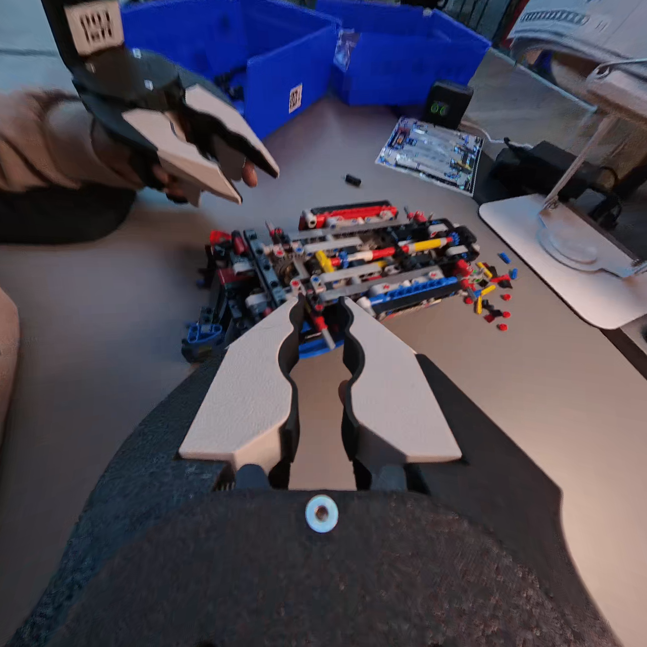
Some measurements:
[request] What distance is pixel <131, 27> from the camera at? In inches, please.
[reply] 14.5 in.
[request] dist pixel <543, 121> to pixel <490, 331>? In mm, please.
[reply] Estimated: 3418 mm.
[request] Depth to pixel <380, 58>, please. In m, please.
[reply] About 0.471 m.
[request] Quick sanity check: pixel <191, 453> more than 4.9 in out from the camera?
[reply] No
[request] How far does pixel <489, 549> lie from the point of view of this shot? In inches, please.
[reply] Somewhere near 1.8 in.
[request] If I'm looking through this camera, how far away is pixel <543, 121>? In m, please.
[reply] The camera is 2.486 m from pixel <543, 121>.
